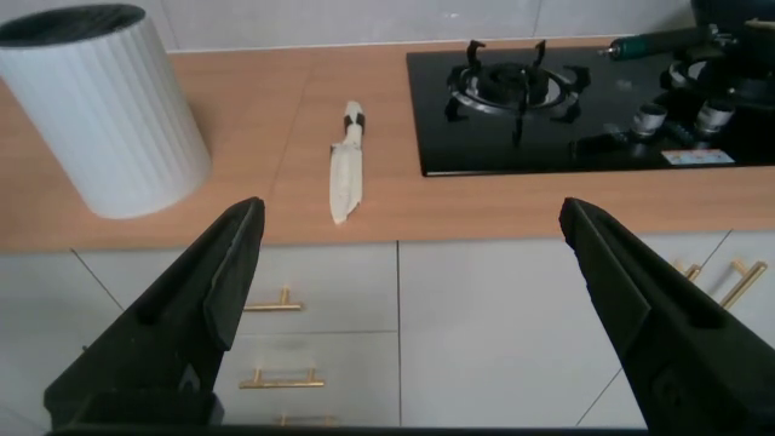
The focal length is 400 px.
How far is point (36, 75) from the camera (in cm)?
33.7
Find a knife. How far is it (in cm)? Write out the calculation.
Location: (346, 177)
Endpoints: (331, 162), (361, 163)
Apparent size = sqrt((361 - 331)^2 + (163 - 162)^2) = 30 px
True size ≈ 3.9 cm
Distance = focal length * true size / apparent size = 400 * 3.9 / 30 = 52.0 cm
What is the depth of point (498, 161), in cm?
50.9
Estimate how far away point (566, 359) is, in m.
0.69
